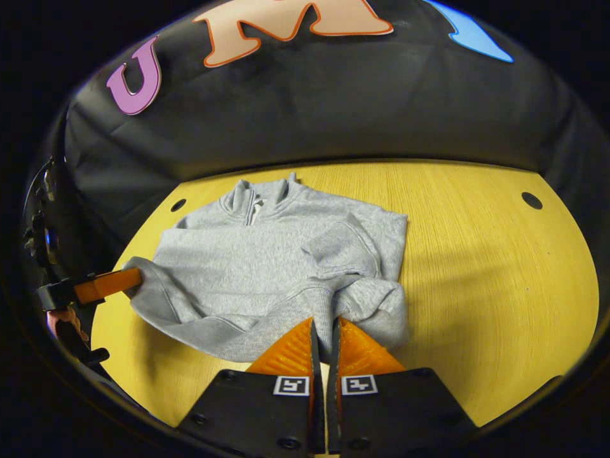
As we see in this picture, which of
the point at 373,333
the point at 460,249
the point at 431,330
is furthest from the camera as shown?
the point at 460,249

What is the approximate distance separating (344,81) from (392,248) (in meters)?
0.346

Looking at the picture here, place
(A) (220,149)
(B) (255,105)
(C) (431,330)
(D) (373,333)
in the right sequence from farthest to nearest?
(A) (220,149)
(B) (255,105)
(C) (431,330)
(D) (373,333)

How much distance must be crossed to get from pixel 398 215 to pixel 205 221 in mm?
330

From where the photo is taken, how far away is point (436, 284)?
0.185m

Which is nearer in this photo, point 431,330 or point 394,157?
point 431,330

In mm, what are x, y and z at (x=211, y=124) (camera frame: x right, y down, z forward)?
(-225, -273, 383)

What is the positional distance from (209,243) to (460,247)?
14.32 inches

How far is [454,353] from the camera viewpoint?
123 millimetres

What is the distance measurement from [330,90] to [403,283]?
38.7 cm

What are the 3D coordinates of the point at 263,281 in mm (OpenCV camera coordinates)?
(-52, 72, 239)

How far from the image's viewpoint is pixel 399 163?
0.370 m

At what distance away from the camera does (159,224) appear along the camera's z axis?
1.475 feet

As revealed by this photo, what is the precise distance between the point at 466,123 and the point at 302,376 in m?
0.497

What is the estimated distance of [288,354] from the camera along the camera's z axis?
8.9 centimetres

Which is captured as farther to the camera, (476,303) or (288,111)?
(288,111)

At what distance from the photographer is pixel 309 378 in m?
0.063

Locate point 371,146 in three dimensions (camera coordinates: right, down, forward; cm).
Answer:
(13.3, -19.5, 37.5)

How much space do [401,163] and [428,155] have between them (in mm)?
71

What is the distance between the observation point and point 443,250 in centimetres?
21.1

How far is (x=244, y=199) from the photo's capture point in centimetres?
37.6

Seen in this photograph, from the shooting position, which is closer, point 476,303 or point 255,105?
point 476,303

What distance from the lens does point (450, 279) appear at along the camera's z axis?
182mm
